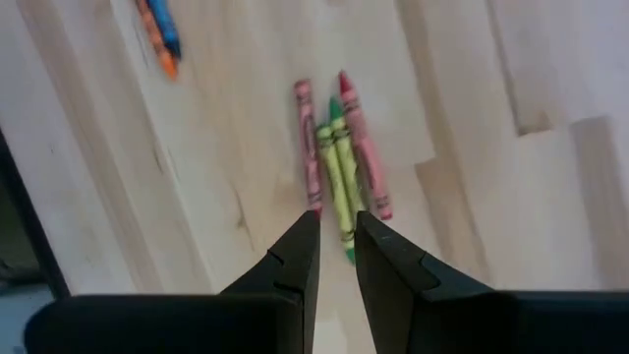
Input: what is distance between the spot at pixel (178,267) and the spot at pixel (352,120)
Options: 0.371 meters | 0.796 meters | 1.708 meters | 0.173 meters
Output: 0.173 meters
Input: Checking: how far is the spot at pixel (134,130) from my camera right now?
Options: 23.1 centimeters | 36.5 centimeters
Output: 23.1 centimeters
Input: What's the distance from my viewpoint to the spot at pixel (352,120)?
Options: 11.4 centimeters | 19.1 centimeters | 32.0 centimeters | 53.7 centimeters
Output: 19.1 centimeters
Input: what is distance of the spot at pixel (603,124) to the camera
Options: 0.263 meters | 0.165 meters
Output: 0.165 meters
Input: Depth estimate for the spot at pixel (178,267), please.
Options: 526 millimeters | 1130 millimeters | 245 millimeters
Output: 245 millimeters
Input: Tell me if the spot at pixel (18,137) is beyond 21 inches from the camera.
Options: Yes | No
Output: No
